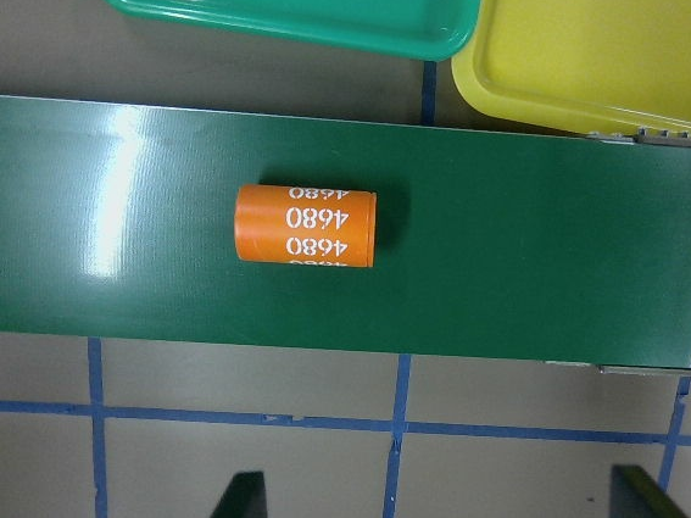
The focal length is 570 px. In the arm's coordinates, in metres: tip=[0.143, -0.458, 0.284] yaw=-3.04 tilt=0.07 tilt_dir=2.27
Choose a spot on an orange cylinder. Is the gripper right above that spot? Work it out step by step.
Orange cylinder: pixel (285, 224)
Spot straight below the gripper: (397, 308)
Offset right in the image ≈ -0.064 m
Offset up in the image ≈ 0.060 m
Image right, in the arm's axes = (cos(yaw), sin(yaw)) = (cos(-3.04), sin(-3.04)) = (-0.995, -0.101)
Image up, in the arm's axes = (-sin(yaw), cos(yaw)) = (0.101, -0.995)
Move = offset right × image right + offset up × image up = -0.064 × (-0.995, -0.101) + 0.060 × (0.101, -0.995) = (0.070, -0.053) m
Goal = tip + move = (0.143, -0.458) + (0.070, -0.053) = (0.213, -0.511) m
Distance to move = √(0.070² + (-0.053)²) = 0.088 m
Lined up (within 0.02 m)? 0.088 ≥ 0.02, so no
